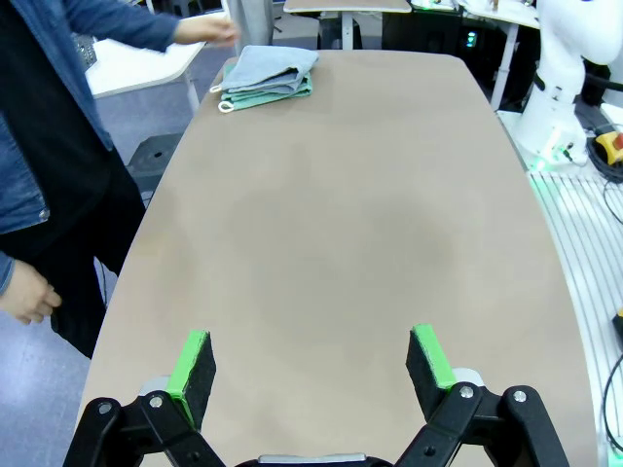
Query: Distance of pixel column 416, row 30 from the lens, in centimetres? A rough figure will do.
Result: 160 centimetres.
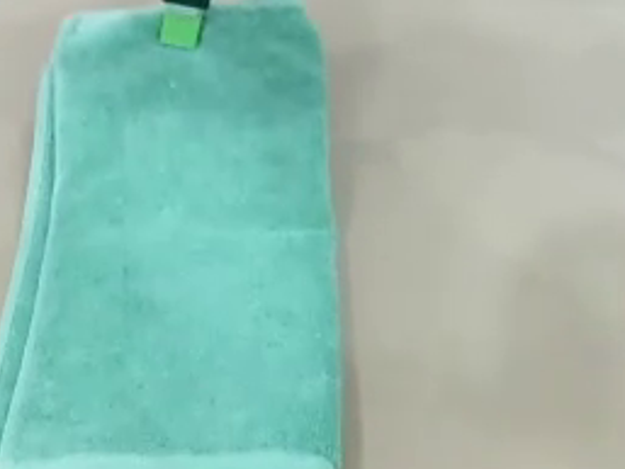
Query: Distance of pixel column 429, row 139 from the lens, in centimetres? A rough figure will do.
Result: 59 centimetres.
